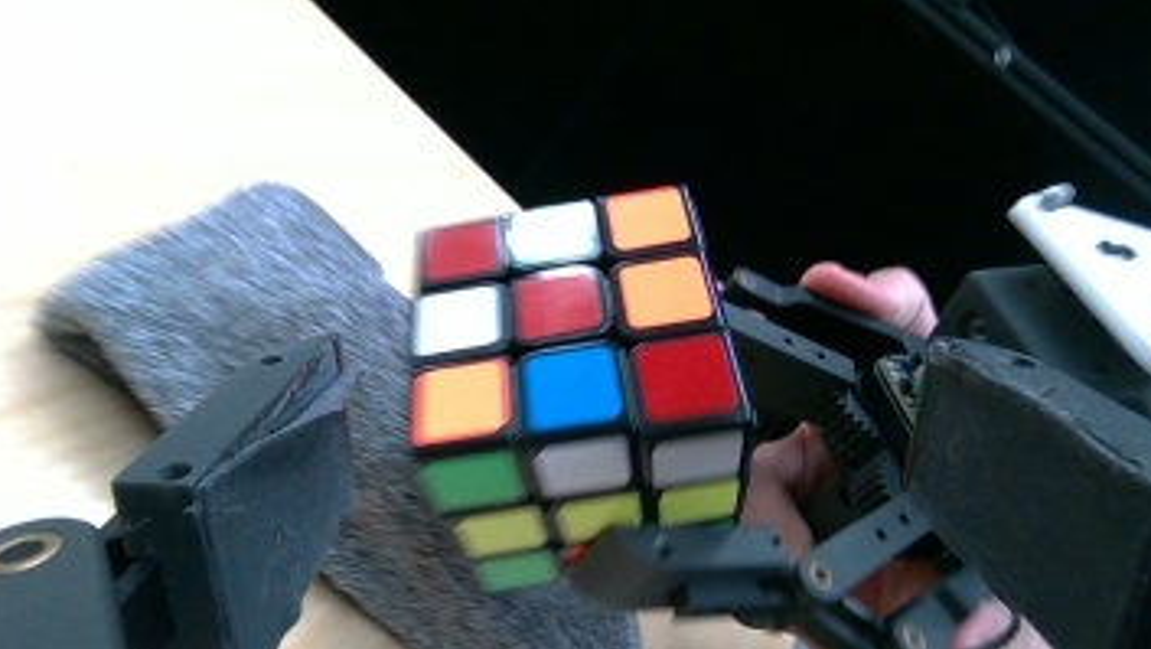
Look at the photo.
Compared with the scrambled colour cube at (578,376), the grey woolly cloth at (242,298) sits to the left in the photo.
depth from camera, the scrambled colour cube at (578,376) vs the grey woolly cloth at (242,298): closer
